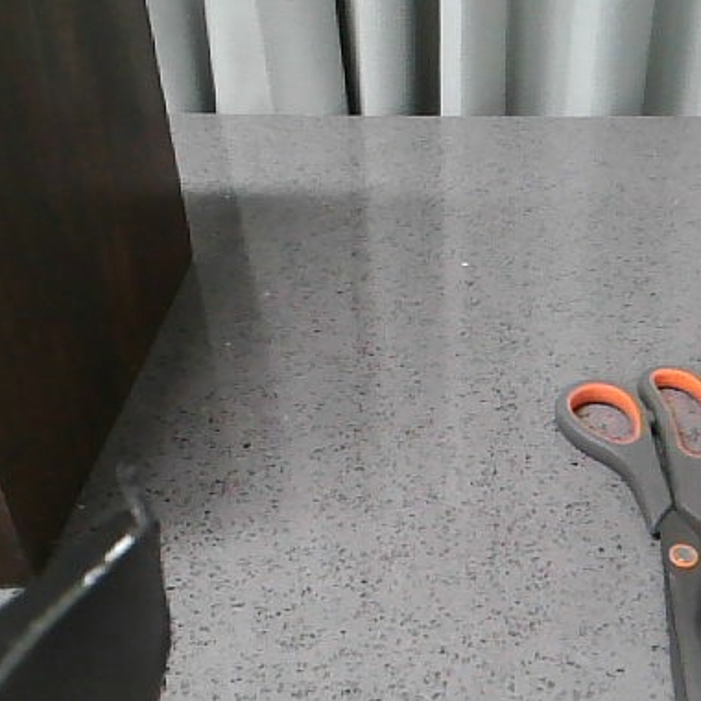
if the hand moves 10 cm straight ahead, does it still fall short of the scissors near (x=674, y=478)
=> Yes.
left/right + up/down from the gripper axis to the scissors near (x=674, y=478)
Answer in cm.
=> Move the gripper 10.2 cm right and 12.2 cm down.
